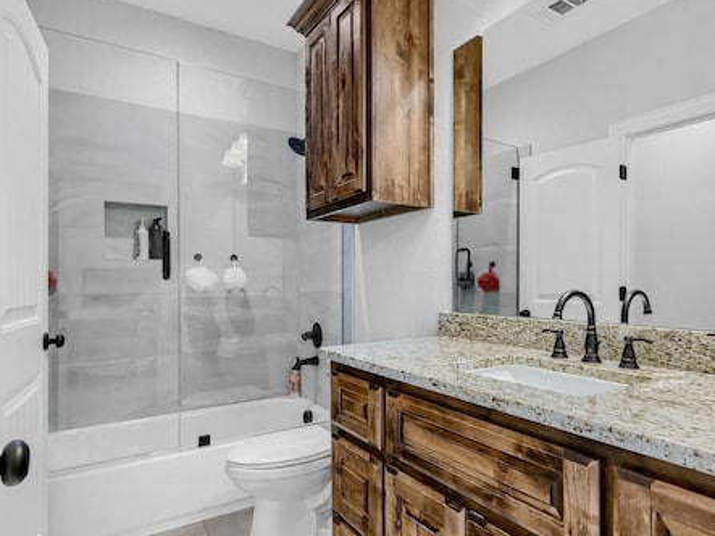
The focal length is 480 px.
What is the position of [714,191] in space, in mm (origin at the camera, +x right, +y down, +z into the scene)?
(913, -196, 1170)

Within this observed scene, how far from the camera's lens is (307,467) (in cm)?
197

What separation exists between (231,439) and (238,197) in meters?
1.45

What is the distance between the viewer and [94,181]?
2788 mm

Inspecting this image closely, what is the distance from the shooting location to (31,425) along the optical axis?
67.1 inches

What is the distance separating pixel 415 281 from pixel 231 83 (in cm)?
184

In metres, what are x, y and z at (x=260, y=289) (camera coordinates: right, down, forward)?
(-0.61, 0.14, 3.16)

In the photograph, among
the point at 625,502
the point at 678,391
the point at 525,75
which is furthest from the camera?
the point at 525,75

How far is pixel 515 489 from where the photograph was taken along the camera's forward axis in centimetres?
94

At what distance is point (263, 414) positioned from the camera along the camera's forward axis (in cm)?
305

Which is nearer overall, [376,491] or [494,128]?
[376,491]

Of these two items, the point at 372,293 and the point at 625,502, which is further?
the point at 372,293

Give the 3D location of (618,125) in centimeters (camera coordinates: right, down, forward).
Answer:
(78, -43, 140)

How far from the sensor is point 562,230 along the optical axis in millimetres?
1555

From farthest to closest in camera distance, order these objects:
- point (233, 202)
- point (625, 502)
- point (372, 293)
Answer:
point (233, 202) > point (372, 293) > point (625, 502)

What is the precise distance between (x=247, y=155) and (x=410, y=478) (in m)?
2.42

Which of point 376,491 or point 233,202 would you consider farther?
point 233,202

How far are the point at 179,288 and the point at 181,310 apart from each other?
13 centimetres

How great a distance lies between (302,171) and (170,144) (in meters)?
0.78

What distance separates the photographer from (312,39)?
7.19 ft

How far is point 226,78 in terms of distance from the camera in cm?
306

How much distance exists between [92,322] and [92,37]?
4.97 ft

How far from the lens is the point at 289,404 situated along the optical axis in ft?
10.0
